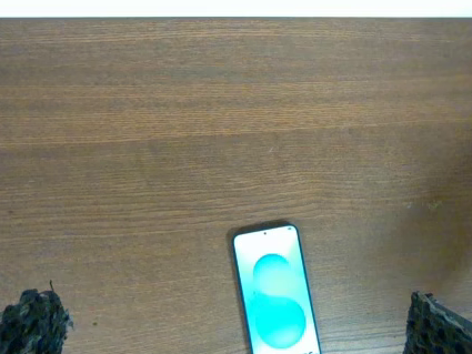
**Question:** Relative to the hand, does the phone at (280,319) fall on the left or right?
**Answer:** Right, that's it.

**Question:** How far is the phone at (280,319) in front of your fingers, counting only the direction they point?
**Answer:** Roughly 21.9 centimeters ahead of the tips.

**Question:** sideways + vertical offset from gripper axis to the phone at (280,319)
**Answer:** The gripper should go 4.1 centimeters right and 23.0 centimeters down.

